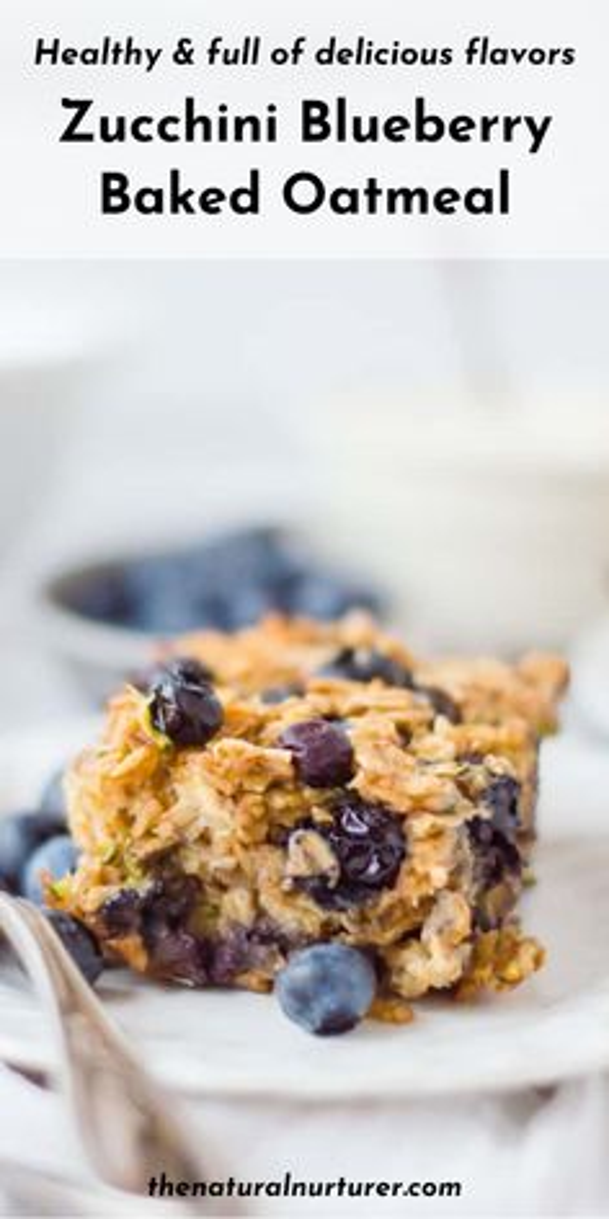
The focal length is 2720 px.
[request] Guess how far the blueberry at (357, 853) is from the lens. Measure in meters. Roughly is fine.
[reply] 0.36
